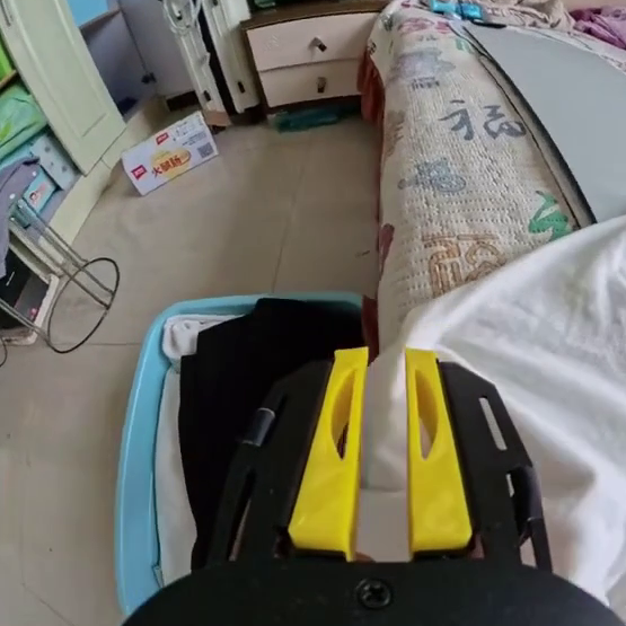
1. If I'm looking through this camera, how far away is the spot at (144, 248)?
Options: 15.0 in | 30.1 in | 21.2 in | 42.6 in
42.6 in
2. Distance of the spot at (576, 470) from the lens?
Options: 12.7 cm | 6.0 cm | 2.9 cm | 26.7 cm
12.7 cm
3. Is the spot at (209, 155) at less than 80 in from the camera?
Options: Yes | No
Yes
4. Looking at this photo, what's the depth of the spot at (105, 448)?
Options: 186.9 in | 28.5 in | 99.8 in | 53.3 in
28.5 in
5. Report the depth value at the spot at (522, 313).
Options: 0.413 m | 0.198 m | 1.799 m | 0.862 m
0.198 m
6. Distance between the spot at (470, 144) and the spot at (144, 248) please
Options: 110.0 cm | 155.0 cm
110.0 cm
